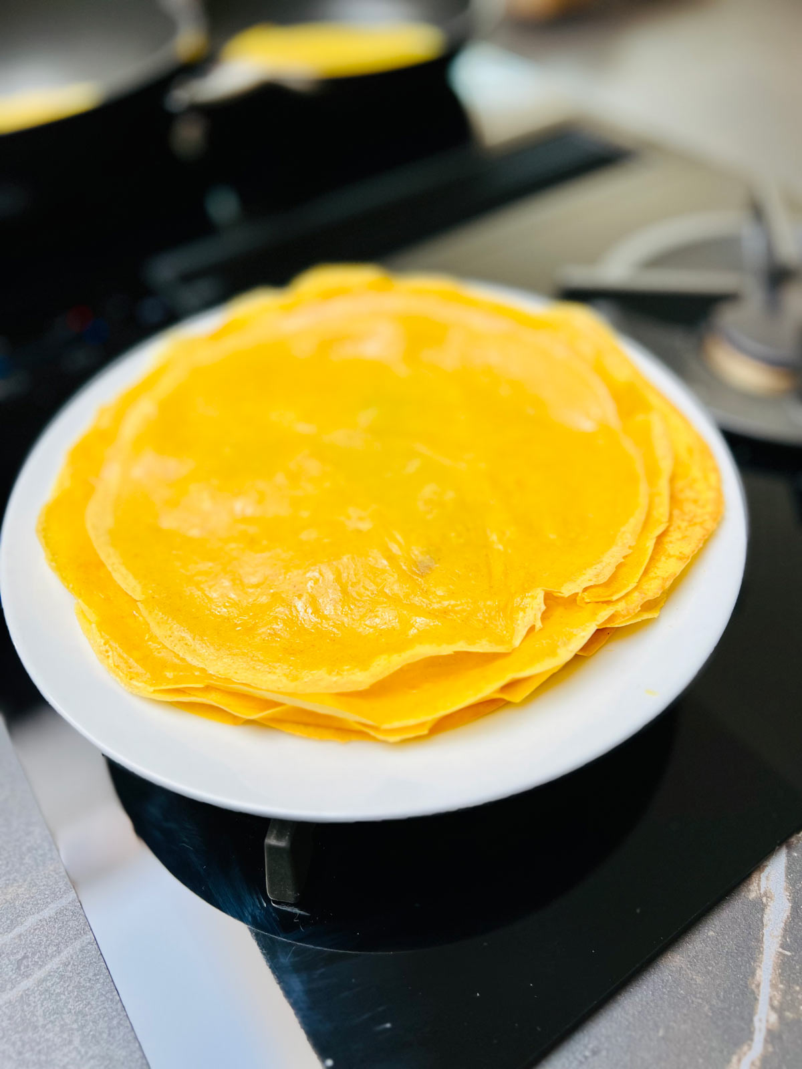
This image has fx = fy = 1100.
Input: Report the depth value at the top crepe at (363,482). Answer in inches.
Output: Approximately 15.3 in.
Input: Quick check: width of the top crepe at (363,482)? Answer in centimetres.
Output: Approximately 19.5 cm.
